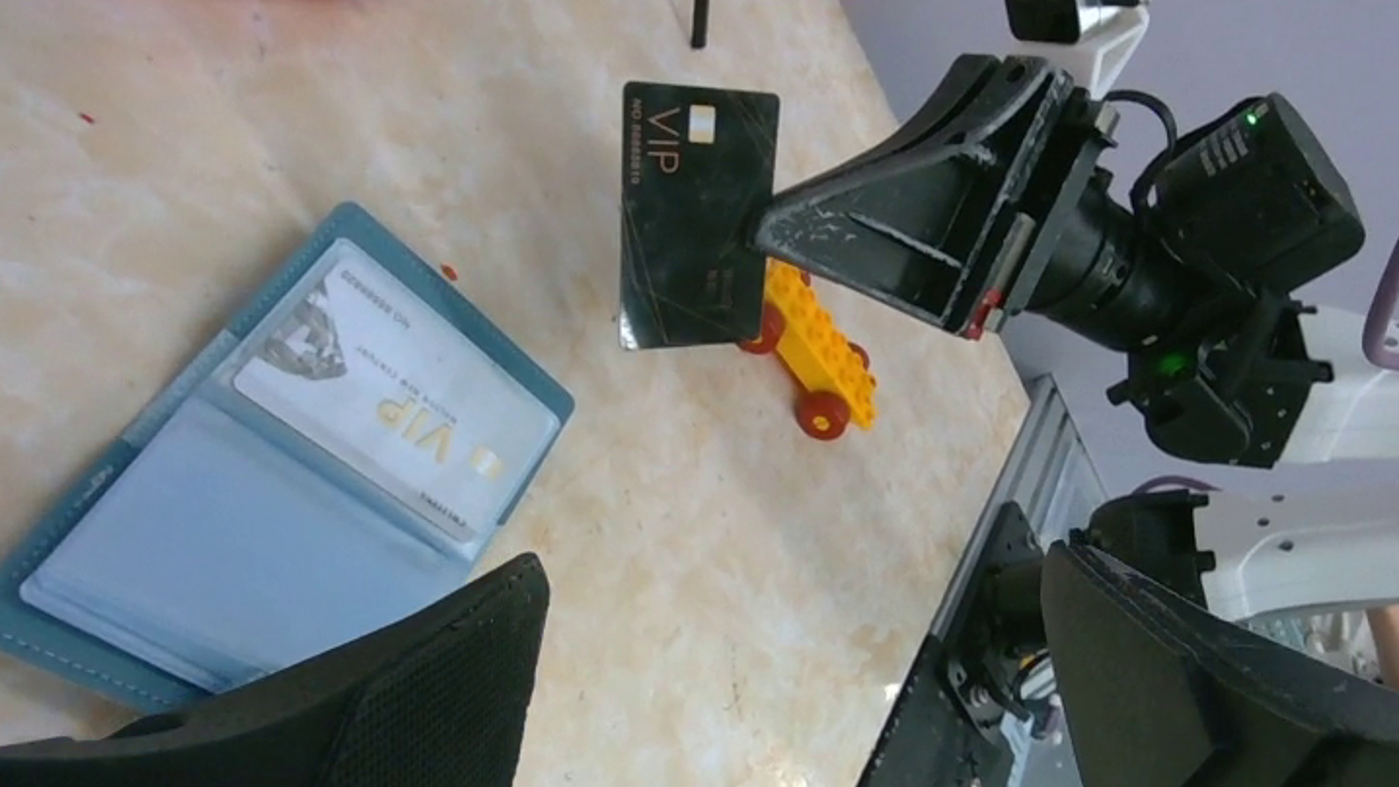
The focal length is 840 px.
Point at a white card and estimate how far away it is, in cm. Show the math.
Position in the image: (365, 371)
Endpoints: (289, 314), (524, 477)
Span in pixels = √((524 − 289)² + (477 − 314)²) = 286 px
True span ≈ 8.8 cm
Depth = focal length × true span ÷ span in pixels = 840 × 8.8 ÷ 286 = 25.8 cm
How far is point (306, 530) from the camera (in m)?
0.240
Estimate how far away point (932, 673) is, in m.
0.518
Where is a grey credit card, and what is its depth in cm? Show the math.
Position in the image: (698, 131)
Endpoints: (698, 344), (700, 89)
Span in pixels = √((700 − 698)² + (344 − 89)²) = 255 px
True span ≈ 8.2 cm
Depth = focal length × true span ÷ span in pixels = 840 × 8.2 ÷ 255 = 27.0 cm
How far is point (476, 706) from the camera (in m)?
0.109
